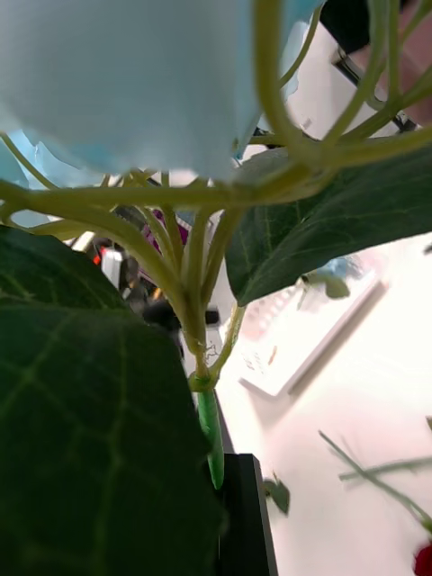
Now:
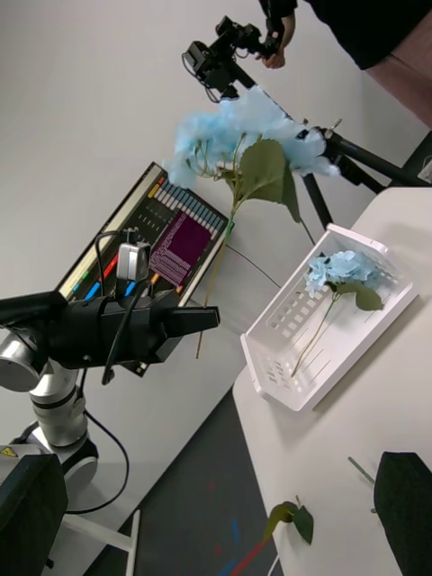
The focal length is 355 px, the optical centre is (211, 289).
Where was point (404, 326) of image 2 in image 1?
[368, 311]
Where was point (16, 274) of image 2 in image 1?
out of view
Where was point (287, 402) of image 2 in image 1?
[264, 387]
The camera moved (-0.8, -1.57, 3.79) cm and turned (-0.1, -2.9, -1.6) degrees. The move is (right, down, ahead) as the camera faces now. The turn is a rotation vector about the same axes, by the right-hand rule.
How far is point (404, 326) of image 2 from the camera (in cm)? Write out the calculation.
Match in image 1: (368, 311)
Lens distortion: small
Corrected for the turn = (368, 311) rotated by (0.1, 2.9, 1.6) degrees = (389, 316)
Shift in x = 389 - 404 = -15 px
Pixels from centre = 389 - 211 = 178 px
Depth = (focal length * move right - pixels from centre * move ahead) / shift = (355 * (-0.8) - 178 * 3.79) / (-15) = (-284 - 674.62) / (-15) = -958.62 / (-15) = 63.9 cm
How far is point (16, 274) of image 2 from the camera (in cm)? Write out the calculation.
Match in image 1: out of view, so can't triangulate
Depth: about 225.8 cm
